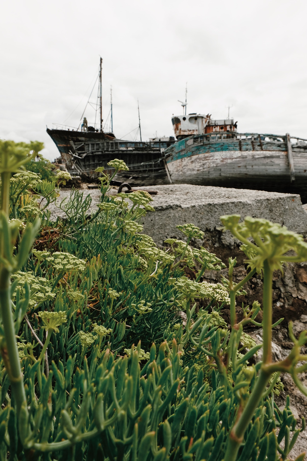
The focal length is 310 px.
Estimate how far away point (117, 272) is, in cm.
51.8
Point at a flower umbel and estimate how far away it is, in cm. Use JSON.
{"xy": [53, 320], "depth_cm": 35.6}
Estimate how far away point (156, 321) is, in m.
0.474
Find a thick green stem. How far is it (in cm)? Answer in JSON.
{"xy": [267, 313], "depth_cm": 28.4}
